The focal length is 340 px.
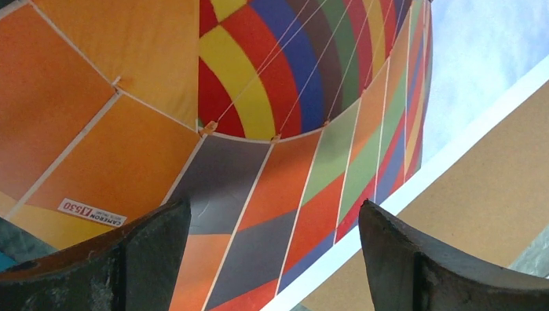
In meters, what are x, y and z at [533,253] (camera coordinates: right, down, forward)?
(0.240, 0.091, 0.300)

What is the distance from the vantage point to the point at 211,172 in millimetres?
153

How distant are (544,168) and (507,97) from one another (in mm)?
89

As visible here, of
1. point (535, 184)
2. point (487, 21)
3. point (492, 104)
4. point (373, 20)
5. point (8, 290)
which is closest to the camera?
point (8, 290)

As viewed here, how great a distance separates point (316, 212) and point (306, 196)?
13 mm

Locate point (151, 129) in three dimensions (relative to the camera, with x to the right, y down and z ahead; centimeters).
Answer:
(-4.9, -1.0, 13.7)

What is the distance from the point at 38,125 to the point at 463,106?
0.210 m

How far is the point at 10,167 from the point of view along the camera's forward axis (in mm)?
125

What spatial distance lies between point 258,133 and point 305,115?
0.025 metres

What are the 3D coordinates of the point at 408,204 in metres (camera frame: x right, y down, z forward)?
(0.084, 0.031, 0.209)

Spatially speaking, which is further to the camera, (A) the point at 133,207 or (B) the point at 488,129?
(B) the point at 488,129

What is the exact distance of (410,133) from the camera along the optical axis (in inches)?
7.41

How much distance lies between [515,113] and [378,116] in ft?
0.369

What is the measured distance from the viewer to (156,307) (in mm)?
114

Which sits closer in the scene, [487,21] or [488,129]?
[487,21]

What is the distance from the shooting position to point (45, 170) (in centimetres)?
12.9

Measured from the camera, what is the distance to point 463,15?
17.3 centimetres

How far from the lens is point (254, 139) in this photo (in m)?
0.154

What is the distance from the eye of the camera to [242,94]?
145mm

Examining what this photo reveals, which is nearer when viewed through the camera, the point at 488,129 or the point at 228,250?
the point at 228,250

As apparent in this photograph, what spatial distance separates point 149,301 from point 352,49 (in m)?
0.131

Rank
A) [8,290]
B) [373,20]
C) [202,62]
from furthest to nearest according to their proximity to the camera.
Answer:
[373,20] → [202,62] → [8,290]

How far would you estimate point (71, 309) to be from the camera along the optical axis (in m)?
0.069
